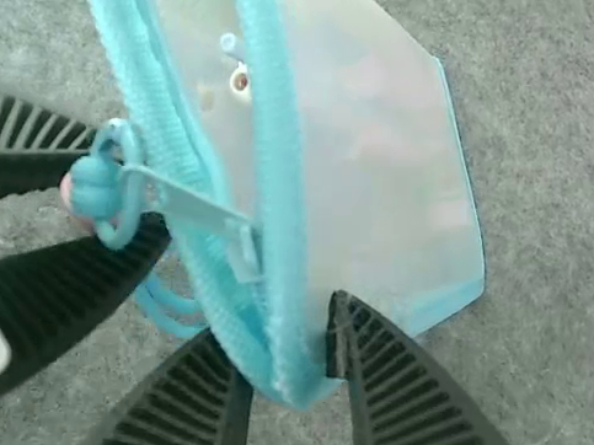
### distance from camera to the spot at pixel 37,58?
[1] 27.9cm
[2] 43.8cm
[1]

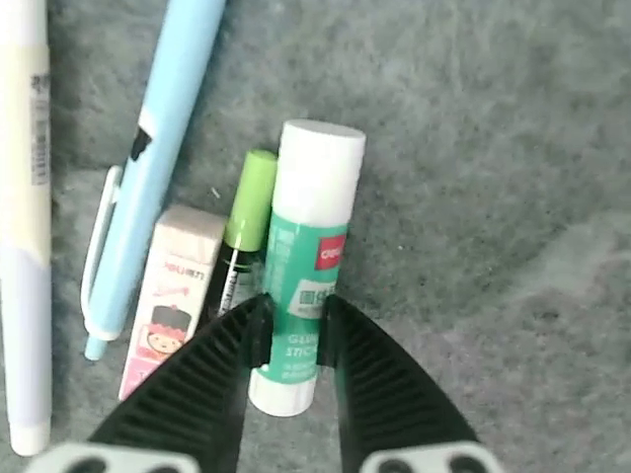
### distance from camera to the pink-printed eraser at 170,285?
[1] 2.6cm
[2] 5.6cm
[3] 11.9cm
[3]

